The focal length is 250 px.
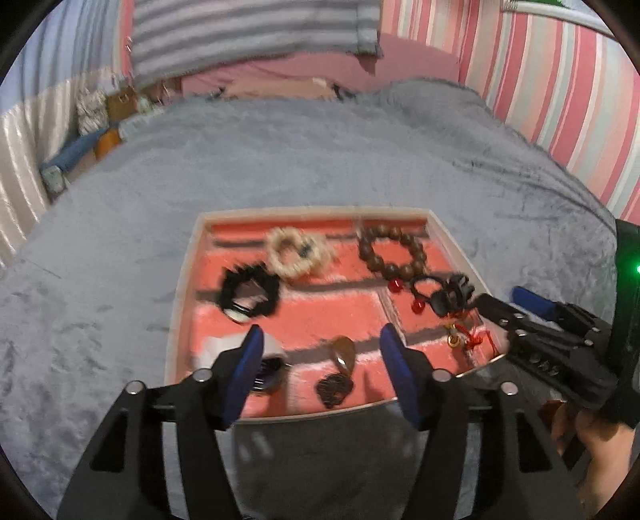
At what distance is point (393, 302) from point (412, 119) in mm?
1019

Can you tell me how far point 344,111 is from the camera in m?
0.914

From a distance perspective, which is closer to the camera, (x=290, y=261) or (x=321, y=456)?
(x=321, y=456)

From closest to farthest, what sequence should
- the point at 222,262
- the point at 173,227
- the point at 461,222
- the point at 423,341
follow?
the point at 423,341 < the point at 222,262 < the point at 173,227 < the point at 461,222

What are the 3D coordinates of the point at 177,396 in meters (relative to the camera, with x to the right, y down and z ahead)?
(-0.046, 0.043, 0.060)

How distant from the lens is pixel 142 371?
0.168 meters

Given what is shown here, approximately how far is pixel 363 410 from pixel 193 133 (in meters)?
0.813

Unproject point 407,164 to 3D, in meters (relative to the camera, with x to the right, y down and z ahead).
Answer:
(0.212, -0.244, 0.555)

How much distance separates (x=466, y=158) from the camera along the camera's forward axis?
61.9 centimetres

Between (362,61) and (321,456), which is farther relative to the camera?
(362,61)

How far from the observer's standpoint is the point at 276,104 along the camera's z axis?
94.2 centimetres

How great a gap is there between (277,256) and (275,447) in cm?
18.7

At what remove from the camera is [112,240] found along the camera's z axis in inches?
11.02

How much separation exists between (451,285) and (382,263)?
0.084 metres

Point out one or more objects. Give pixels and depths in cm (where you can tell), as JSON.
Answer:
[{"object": "white band", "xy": [224, 346]}, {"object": "dark knotted pendant", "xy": [335, 388], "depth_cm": 17.5}, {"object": "tray", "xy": [182, 288], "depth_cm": 20.6}]

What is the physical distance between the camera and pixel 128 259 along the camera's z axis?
10.18 inches

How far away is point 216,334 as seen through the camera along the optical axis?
209 millimetres

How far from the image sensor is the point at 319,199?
0.389 meters
